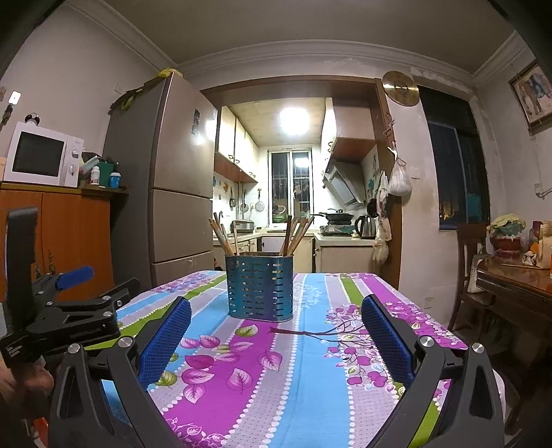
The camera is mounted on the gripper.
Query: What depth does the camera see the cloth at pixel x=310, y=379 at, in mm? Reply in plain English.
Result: The range from the camera to the cloth at pixel x=310, y=379 is 230 millimeters.
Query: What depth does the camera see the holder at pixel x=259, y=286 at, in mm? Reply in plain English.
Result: The range from the camera to the holder at pixel x=259, y=286 is 425 millimeters.
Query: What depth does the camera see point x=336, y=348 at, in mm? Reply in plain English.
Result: The range from the camera to point x=336, y=348 is 301 millimeters.
